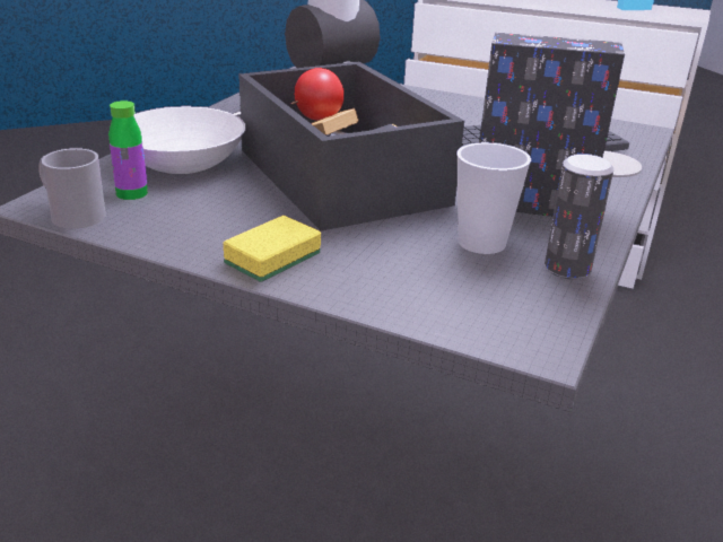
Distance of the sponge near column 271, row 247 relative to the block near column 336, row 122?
0.28m
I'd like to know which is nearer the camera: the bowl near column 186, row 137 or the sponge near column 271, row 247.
The sponge
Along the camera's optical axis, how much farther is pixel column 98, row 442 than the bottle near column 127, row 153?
0.76m
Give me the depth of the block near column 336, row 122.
1.09m
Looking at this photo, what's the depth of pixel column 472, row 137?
1.25m
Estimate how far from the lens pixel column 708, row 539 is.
1.63m
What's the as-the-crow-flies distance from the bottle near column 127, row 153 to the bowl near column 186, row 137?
0.21m
